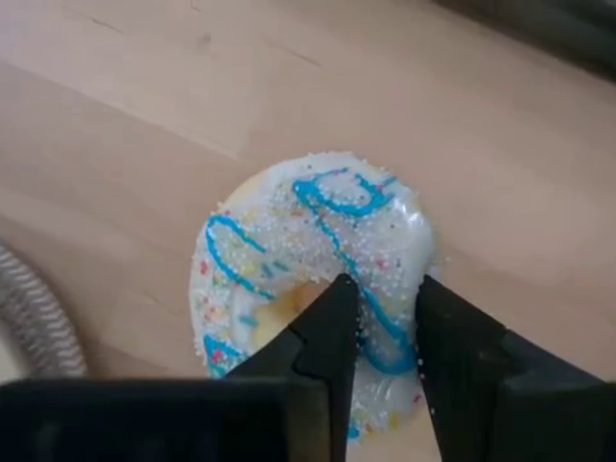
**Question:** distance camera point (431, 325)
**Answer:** About 87 mm

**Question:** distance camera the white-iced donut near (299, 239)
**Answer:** About 117 mm

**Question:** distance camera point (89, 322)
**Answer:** About 184 mm

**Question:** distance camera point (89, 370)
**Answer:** About 184 mm

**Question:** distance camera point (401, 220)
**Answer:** About 108 mm

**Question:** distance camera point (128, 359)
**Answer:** About 183 mm

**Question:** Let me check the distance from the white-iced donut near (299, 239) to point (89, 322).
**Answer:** About 118 mm

